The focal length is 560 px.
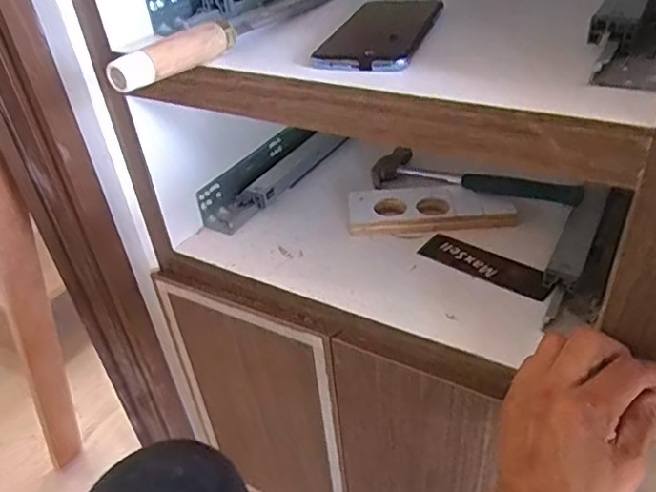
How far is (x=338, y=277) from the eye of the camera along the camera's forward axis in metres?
0.552

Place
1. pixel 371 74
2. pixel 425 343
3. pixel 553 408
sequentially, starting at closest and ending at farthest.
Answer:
1. pixel 553 408
2. pixel 371 74
3. pixel 425 343

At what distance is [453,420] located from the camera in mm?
491

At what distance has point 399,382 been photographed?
499 mm

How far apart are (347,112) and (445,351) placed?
0.721 ft

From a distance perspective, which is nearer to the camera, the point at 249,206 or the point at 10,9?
the point at 10,9

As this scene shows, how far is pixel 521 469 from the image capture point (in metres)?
0.364

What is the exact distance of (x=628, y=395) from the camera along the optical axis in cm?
34.5

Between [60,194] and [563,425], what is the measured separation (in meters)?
0.518

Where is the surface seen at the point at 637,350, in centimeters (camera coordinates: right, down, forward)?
(20.6, 7.0, 37.4)

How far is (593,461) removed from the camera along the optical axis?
1.107ft

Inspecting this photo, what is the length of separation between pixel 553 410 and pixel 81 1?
47.7 cm

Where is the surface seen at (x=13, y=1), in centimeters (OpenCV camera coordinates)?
(-29.0, -22.6, 51.8)

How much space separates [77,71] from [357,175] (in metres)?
0.331

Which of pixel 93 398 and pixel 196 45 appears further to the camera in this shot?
pixel 93 398

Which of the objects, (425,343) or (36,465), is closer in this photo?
(425,343)

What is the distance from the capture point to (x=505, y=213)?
0.588 meters

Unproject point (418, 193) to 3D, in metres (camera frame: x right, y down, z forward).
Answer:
(0.103, -0.061, 0.641)

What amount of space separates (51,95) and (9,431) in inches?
30.65

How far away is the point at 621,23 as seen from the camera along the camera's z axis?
363 millimetres

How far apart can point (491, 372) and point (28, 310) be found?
0.600 meters

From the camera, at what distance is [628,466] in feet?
1.140

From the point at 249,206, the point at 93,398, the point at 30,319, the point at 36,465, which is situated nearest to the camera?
the point at 249,206
